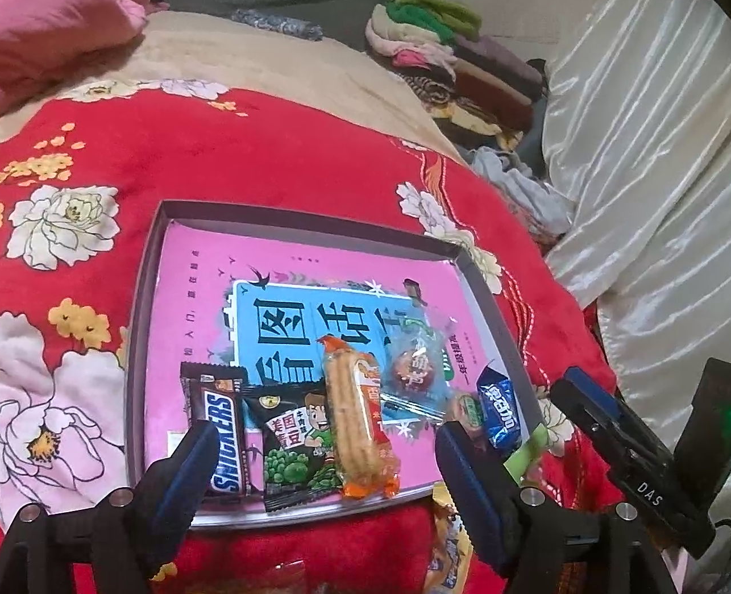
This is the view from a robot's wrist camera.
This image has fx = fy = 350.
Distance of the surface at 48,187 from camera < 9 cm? no
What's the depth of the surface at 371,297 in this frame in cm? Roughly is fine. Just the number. 30
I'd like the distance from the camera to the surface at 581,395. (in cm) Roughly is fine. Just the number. 18
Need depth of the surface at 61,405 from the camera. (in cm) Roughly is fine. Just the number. 14
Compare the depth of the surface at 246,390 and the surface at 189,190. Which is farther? surface at 189,190
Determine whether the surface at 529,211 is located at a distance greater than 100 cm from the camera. yes
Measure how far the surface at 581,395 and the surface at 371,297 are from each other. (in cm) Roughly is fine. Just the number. 18
